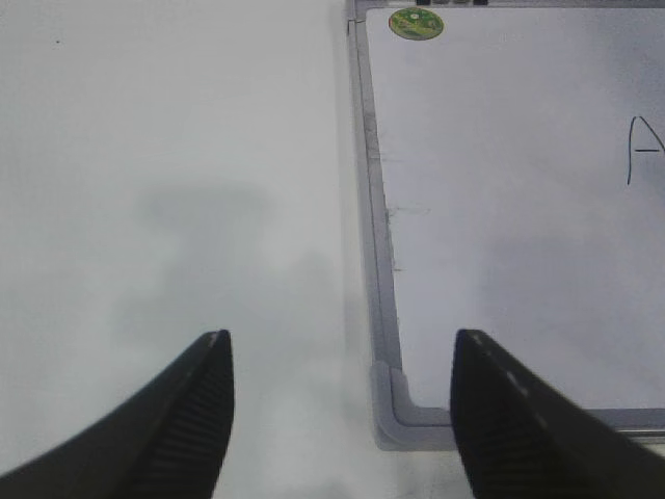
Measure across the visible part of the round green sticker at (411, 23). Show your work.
Actual size ≈ 5.0 cm
Endpoints: (389, 23), (443, 23)
Size in pixels = 443 − 389 = 54 px
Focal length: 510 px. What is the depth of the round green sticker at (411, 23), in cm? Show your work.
Depth = focal length × actual size / size in pixels = 510 × 5.0 / 54 = 47.2 cm
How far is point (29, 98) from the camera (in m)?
0.41
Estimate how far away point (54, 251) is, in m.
0.33
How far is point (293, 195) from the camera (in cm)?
36.3
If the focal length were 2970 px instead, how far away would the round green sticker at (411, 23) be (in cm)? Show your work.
Depth = focal length × actual size / size in pixels = 2970 × 5.0 / 54 = 275.0 cm
